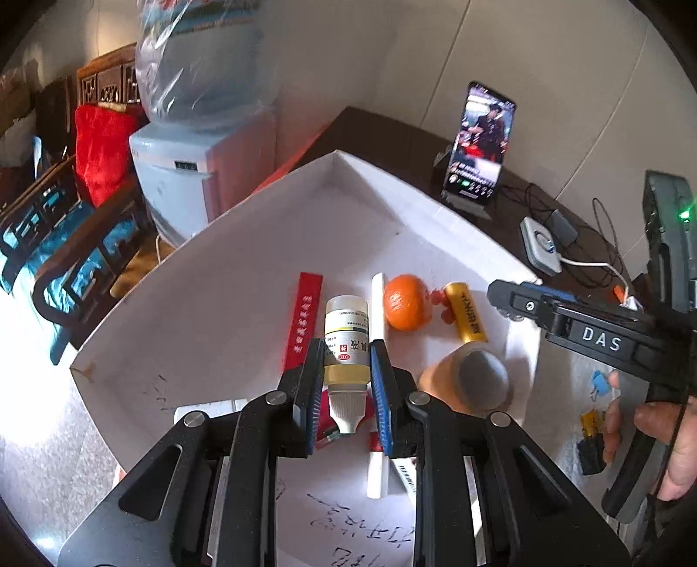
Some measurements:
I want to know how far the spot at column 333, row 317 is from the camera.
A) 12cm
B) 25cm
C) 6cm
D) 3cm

A)

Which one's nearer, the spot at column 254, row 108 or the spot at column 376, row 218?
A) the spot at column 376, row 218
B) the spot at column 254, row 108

A)

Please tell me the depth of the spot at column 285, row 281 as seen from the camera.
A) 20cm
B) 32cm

A)

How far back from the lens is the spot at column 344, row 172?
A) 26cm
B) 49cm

A)

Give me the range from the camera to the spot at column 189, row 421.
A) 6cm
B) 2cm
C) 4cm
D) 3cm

A)

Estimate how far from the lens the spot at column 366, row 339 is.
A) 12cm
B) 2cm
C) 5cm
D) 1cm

A)

